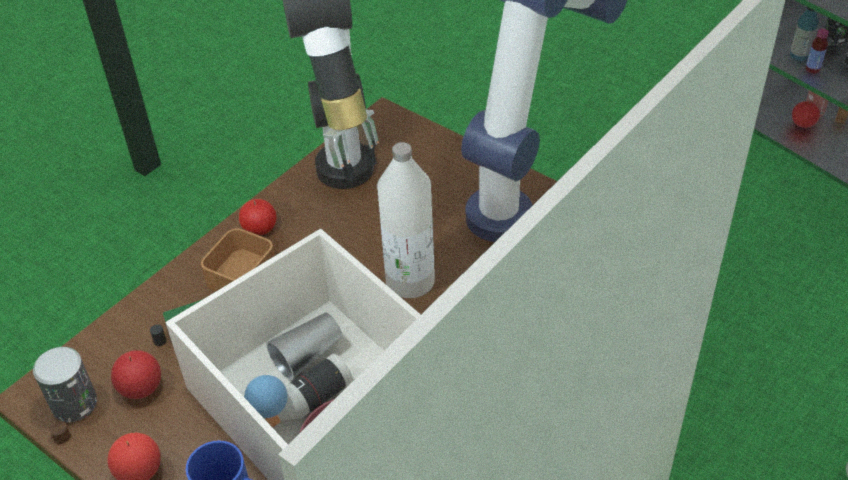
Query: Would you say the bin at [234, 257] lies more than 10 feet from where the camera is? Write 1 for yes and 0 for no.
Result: 0
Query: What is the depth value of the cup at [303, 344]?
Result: Roughly 5.7 feet from the viewpoint.
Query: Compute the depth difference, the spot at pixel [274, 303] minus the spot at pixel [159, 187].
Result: Depth difference is -5.0 feet.
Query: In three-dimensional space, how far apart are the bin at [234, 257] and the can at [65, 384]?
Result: It comes to 1.4 feet.
